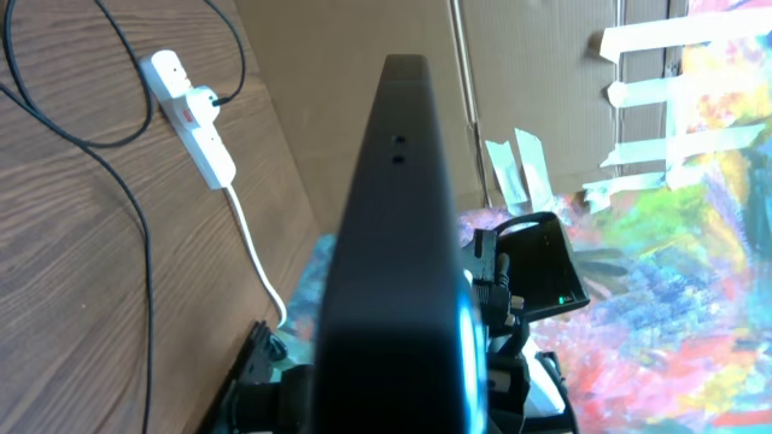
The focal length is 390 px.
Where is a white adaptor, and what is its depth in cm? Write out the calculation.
Position in the image: (186, 100)
Edge pixels: (175, 128), (212, 106)
Span in pixels = √((212 − 175)² + (128 − 106)²) = 43 px
True span ≈ 6.3 cm
Depth = focal length × true span / span in pixels = 390 × 6.3 / 43 = 57.1 cm
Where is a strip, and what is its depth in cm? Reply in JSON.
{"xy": [741, 23], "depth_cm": 75.2}
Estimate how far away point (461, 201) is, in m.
0.979
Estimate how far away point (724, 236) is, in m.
0.975
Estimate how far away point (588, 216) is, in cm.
97.4
